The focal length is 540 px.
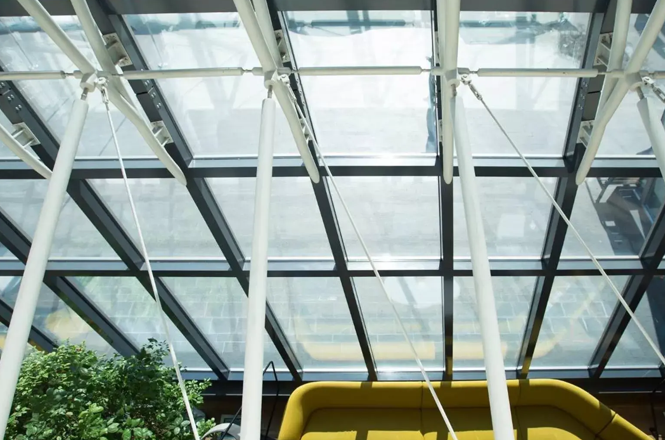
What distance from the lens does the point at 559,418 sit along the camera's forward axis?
564 centimetres

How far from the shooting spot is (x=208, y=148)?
14.1 ft

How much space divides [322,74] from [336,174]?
132 centimetres

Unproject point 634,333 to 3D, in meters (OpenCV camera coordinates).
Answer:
(3.42, 1.29, 5.89)

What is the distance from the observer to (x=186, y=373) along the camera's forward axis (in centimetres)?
700

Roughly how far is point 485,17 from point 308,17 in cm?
111

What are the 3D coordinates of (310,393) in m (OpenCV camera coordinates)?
(-0.24, 1.93, 5.92)

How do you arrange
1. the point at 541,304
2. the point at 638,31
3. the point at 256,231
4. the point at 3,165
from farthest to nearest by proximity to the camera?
the point at 541,304, the point at 3,165, the point at 638,31, the point at 256,231

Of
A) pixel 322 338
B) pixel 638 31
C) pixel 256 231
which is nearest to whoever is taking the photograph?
pixel 256 231

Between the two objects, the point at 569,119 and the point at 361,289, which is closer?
the point at 569,119

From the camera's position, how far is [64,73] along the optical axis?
3.01m

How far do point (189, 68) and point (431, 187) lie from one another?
2.05m

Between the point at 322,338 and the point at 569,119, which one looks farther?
the point at 322,338

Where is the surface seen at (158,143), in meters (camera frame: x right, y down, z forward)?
(-1.15, -0.50, 3.62)

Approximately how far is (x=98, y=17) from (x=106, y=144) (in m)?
1.27

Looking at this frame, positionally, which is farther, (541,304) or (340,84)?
(541,304)

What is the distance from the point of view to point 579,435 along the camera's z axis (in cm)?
549

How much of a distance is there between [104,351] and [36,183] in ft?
9.71

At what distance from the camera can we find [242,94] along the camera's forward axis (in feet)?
12.8

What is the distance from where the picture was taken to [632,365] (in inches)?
251

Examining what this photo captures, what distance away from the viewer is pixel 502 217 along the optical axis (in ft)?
15.3

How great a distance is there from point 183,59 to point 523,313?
4.29m

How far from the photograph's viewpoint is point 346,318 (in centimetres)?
602
